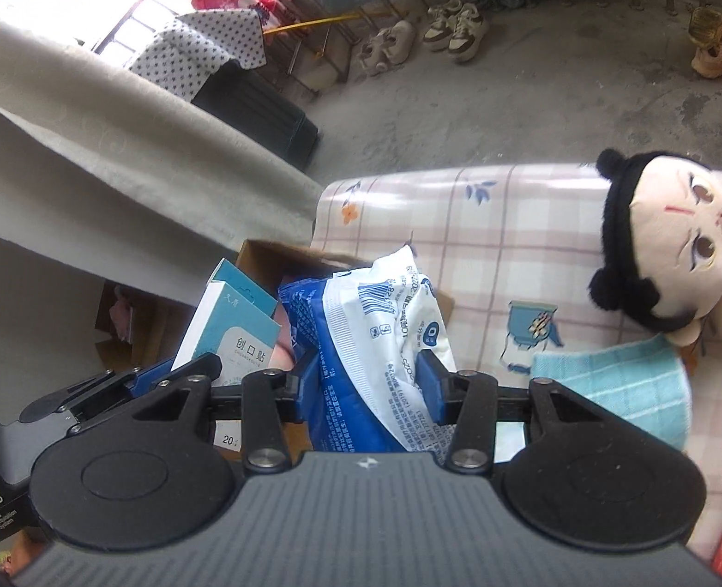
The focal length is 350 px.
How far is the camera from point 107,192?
68.6cm

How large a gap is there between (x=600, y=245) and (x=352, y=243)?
0.36m

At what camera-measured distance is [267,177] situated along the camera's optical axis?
3.235ft

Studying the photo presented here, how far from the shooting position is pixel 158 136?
0.72m

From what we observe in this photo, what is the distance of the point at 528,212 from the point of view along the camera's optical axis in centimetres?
36.3

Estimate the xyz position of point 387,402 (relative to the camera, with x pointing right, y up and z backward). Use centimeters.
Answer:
(1.0, -4.4, -13.6)

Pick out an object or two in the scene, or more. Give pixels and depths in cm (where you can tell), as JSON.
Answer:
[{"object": "blue-and-white soft pack", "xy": [386, 344], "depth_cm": 14.0}, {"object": "folded teal cloth", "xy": [629, 388], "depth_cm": 21.3}, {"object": "plush doll", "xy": [676, 252]}]

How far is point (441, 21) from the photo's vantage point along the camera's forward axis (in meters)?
1.00

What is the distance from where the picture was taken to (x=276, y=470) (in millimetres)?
60

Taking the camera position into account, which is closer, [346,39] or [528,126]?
[528,126]

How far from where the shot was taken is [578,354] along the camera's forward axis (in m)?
0.28

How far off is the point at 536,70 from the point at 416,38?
59.9 centimetres

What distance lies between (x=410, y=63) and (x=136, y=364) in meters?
1.56

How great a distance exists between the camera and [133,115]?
643 mm

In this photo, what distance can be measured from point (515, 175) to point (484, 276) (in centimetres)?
13.6

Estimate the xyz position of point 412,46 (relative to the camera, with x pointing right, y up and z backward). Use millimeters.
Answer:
(210, 1030, -1169)

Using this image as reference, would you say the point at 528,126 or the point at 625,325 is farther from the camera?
the point at 528,126

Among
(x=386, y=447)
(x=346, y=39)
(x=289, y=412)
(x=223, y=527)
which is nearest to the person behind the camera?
(x=223, y=527)
